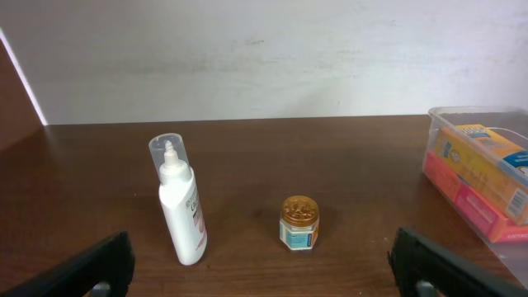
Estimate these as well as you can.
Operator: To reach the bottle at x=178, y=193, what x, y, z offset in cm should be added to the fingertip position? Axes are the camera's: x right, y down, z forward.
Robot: (-7.7, 0.6, 14.5)
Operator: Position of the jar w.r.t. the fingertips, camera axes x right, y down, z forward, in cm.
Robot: (3.7, 3.5, 18.8)
